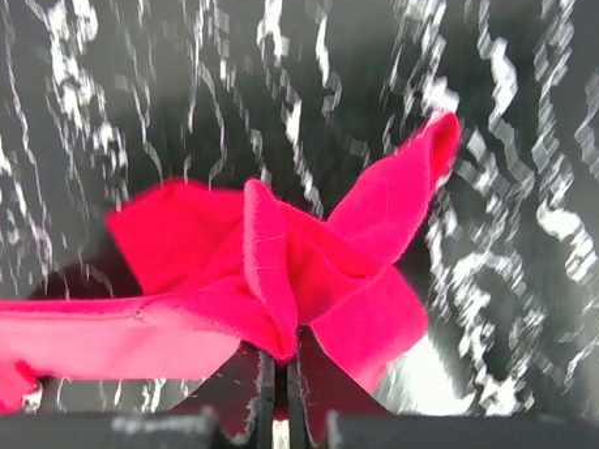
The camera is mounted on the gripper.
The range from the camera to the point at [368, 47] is 453mm.
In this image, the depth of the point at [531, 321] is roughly 428mm.
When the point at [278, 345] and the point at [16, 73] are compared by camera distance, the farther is the point at [16, 73].
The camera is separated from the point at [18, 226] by 533mm.
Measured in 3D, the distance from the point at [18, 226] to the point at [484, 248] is 465mm.
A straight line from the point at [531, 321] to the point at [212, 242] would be 287mm long.
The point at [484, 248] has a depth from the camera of 435mm.
